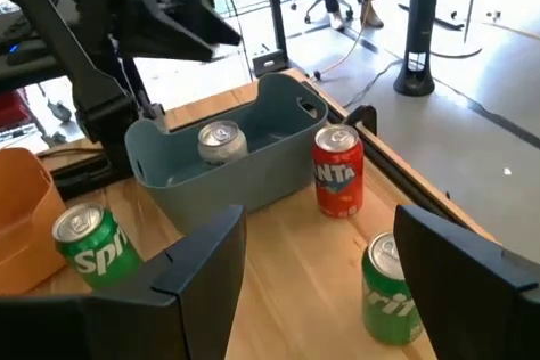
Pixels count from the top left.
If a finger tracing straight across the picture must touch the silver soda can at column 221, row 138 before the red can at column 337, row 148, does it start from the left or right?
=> left
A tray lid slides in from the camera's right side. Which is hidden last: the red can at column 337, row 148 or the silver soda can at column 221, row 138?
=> the silver soda can
